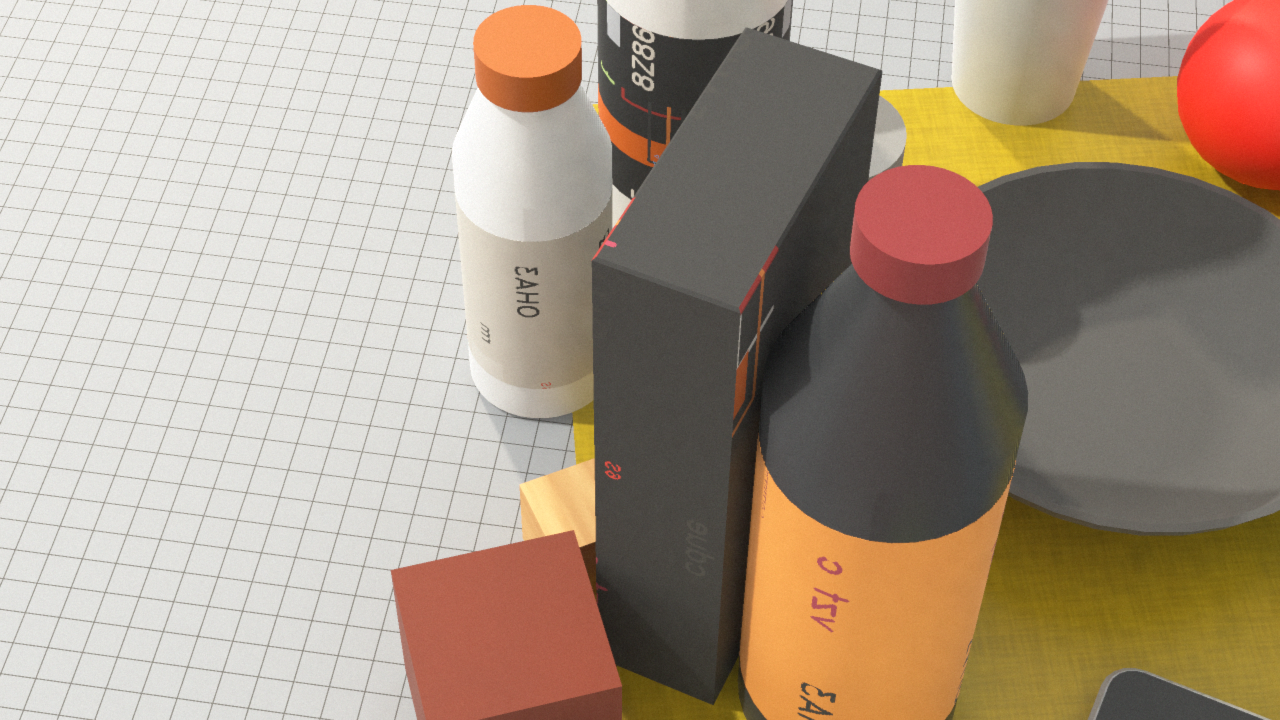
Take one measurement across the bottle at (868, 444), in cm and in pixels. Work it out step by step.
Actual size ≈ 6.1 cm
Edge pixels: (758, 435), (1015, 457)
Size in the image = √((1015 - 758)² + (457 - 435)²) = 258 px
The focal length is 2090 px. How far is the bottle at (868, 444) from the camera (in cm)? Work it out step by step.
Distance from the camera = focal length · actual size / size in the image = 2090 · 6.1 / 258 = 49.4 cm
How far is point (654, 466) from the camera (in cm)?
52.8
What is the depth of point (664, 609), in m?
0.576
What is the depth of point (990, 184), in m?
0.689
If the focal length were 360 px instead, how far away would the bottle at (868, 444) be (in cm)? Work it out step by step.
Distance from the camera = focal length · actual size / size in the image = 360 · 6.1 / 258 = 8.5 cm
